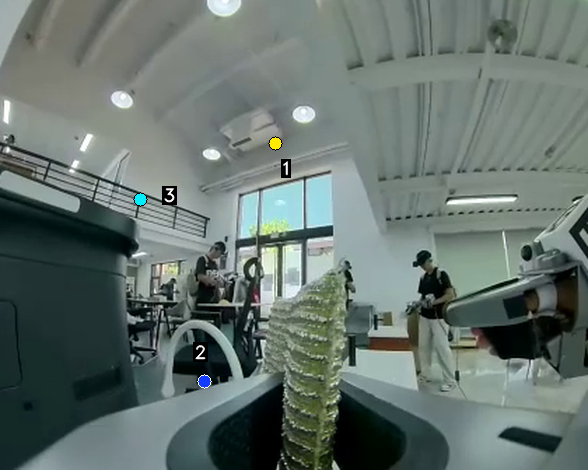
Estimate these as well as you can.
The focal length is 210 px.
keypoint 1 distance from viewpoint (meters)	5.8
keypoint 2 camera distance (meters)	1.1
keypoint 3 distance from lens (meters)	4.9
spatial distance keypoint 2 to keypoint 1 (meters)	5.8
